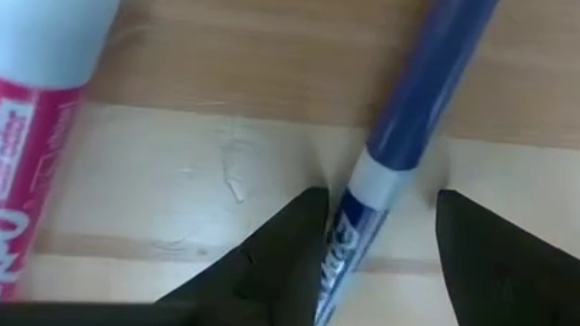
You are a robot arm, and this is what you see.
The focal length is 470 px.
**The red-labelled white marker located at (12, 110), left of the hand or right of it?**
The red-labelled white marker located at (12, 110) lies to the gripper's left.

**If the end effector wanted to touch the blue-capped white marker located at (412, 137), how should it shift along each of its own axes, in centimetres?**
Getting the fingertips onto the blue-capped white marker located at (412, 137) requires moving 0.4 cm to the right, 2.2 cm up and 1.4 cm back.

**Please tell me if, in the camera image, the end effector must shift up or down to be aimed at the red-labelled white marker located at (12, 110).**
In image space, the end effector points at the red-labelled white marker located at (12, 110) after moving up.

